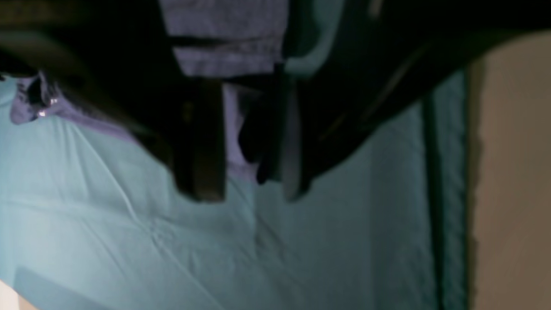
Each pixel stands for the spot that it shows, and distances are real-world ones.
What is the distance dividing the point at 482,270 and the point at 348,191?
0.290 ft

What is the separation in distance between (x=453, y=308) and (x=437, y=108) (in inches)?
5.12

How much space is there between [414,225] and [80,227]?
1.715 ft

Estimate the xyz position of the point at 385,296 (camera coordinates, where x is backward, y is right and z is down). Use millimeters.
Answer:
(-227, 80, 105)

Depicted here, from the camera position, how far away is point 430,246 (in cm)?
21.0

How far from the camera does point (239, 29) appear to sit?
28.0 cm

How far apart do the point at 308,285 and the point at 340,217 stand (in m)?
0.071

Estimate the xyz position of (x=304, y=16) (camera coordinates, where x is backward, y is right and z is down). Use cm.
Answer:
(-24.7, 2.4, -11.5)

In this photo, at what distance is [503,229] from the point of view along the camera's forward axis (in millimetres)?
190

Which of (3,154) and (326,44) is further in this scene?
(3,154)

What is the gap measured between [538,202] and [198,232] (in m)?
0.290

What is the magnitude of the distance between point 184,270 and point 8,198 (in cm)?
64.5

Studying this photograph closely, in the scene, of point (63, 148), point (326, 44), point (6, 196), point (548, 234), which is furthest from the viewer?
point (6, 196)

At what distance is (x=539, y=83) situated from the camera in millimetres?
178

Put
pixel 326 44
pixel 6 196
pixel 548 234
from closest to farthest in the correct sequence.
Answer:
1. pixel 548 234
2. pixel 326 44
3. pixel 6 196

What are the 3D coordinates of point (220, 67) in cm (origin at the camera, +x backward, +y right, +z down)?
(-28.9, -5.6, -9.0)

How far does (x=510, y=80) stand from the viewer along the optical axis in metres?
0.185

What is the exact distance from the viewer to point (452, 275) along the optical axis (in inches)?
8.07

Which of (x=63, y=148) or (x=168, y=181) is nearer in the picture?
(x=168, y=181)

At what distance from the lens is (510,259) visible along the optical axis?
18.9 centimetres

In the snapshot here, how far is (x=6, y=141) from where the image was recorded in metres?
0.674

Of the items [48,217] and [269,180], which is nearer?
[269,180]

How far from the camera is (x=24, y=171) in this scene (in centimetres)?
62.4
